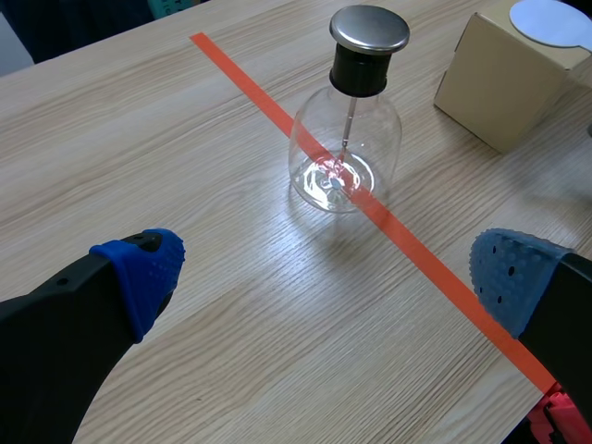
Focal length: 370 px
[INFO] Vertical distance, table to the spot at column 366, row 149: 7.3 cm
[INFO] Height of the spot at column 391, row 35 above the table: 15.4 cm
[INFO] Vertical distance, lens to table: 28.3 cm
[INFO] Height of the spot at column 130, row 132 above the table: 0.0 cm
